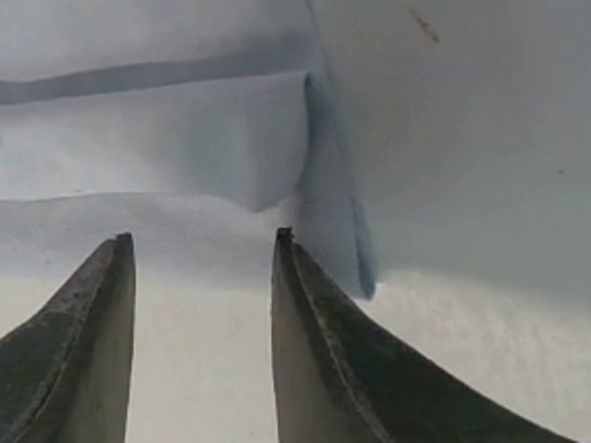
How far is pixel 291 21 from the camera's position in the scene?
135 mm

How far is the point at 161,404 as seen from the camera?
7.84 inches

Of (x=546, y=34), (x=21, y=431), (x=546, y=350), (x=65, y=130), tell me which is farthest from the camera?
(x=65, y=130)

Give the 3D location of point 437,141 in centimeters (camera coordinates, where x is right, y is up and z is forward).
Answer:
(2.1, 1.2, 13.5)

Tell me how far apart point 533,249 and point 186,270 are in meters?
0.07

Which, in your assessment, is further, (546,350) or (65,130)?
(65,130)

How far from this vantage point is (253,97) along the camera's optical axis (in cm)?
14.5

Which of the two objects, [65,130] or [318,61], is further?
[65,130]

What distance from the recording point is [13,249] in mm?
195

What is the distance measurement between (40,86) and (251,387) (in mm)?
72

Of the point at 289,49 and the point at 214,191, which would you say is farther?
the point at 214,191

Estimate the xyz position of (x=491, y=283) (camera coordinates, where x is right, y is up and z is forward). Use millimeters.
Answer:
(30, -9, 144)

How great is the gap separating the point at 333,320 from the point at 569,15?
0.163 feet

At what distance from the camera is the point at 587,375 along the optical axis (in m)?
0.14

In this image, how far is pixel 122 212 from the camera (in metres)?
0.17

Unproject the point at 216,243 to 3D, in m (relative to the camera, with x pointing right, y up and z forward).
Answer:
(-0.015, -0.004, 0.166)

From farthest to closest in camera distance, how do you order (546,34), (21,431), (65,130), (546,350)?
(65,130) → (546,350) → (546,34) → (21,431)

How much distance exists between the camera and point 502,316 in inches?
5.76

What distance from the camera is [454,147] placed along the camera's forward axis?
0.441 ft

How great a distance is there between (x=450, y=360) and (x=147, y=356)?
68 mm

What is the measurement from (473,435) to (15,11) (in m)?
0.12

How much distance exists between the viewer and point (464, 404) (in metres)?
0.09

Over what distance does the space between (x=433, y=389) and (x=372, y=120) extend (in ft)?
0.19
